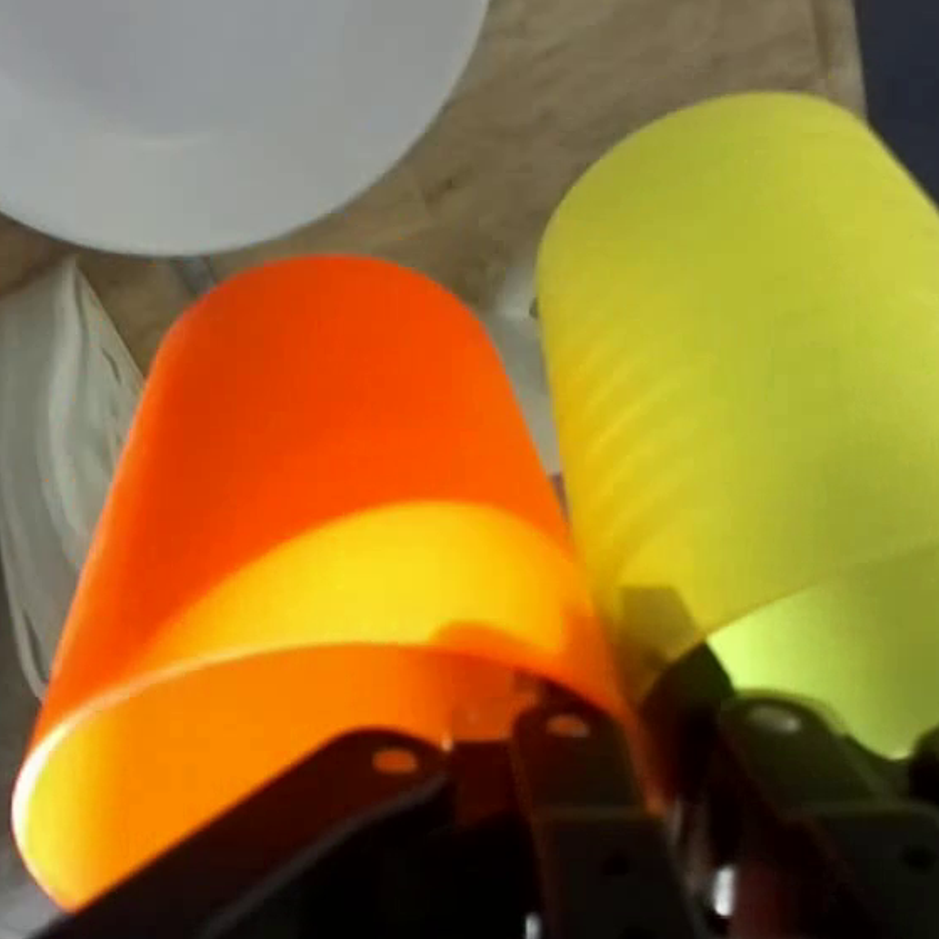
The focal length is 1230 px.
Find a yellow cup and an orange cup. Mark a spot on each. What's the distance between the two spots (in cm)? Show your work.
Yellow cup: pixel (876, 511), depth ≈ 14.0 cm
Orange cup: pixel (330, 578), depth ≈ 14.1 cm
Gap across the image ≈ 6.3 cm
Depth gap = 14.1 − 14.0 = 0.1 cm
Straight-line distance = √(gap across the image² + depth gap²) = √(6.3² + 0.1²) = 6.3 cm
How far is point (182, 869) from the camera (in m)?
0.10
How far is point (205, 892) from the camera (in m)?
0.10
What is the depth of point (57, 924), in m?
0.10
